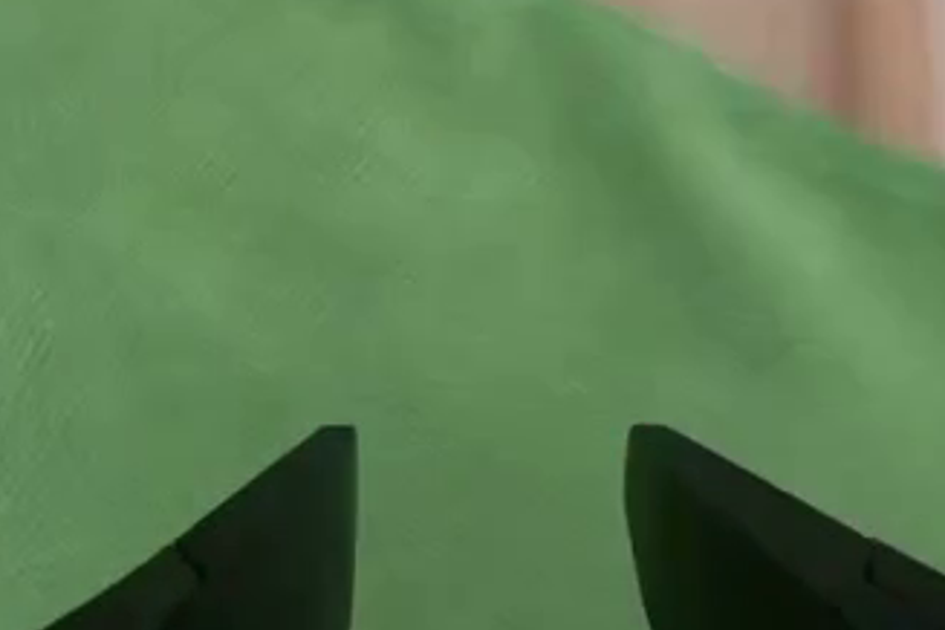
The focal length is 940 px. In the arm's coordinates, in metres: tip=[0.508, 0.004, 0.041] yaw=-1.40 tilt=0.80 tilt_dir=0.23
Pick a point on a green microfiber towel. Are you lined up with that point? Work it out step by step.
Green microfiber towel: at (67, 177)
Spot straight below the gripper: (504, 531)
Error right in the image ≈ -0.079 m
Error up in the image ≈ 0.065 m
Image right, in the arm's axes = (cos(yaw), sin(yaw)) = (cos(-1.40), sin(-1.40)) = (0.170, -0.985)
Image up, in the arm's axes = (-sin(yaw), cos(yaw)) = (0.985, 0.170)
Move = error right * image right + error up * image up = -0.079 * (0.170, -0.985) + 0.065 * (0.985, 0.170) = (0.051, 0.089) m
Target = tip + move = (0.508, 0.004) + (0.051, 0.089) = (0.559, 0.093) m
Distance to move = sqrt(0.051^2 + 0.089^2) = 0.103 m
Lined up (within 0.02 m)? 0.103 >= 0.02, so no
